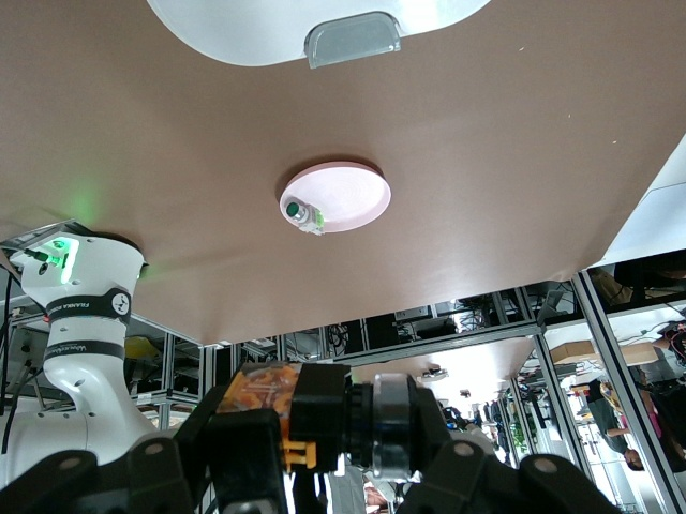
In camera coordinates, the switch at pixel column 322, row 412 has a depth of one hundred thirty-one millimetres.
In camera coordinates, the point at column 545, row 32 has a depth of four hundred sixty-six millimetres.
The point at column 339, row 171 and the switch at pixel column 322, row 412 are five hundred twenty-nine millimetres apart.
From where the picture was taken, the point at column 339, row 171 is about six hundred twenty-seven millimetres away.
In the real scene, the point at column 361, row 18 and the point at column 627, row 100 are separated by five hundred one millimetres, point to point.
